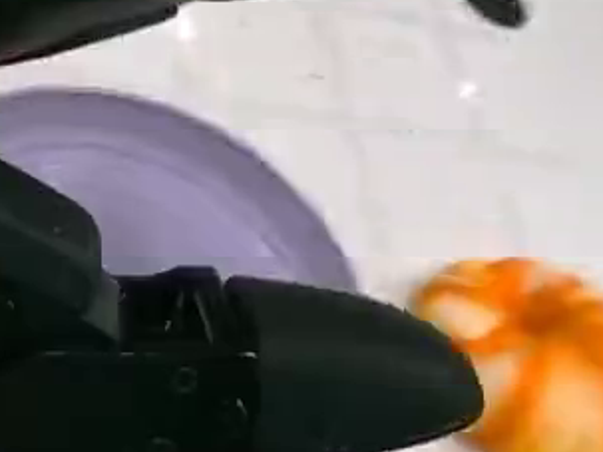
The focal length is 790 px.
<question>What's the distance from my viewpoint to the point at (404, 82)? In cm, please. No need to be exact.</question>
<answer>I'd estimate 44 centimeters.</answer>
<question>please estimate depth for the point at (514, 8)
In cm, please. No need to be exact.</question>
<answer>Maybe 54 centimeters.</answer>
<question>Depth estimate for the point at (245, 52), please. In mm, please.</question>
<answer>I'd estimate 397 millimeters.</answer>
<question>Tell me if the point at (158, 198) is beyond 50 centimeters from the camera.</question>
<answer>nope</answer>
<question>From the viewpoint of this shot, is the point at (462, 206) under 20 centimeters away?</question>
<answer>nope</answer>
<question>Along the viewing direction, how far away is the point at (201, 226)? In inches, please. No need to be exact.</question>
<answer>That's 13 inches.</answer>
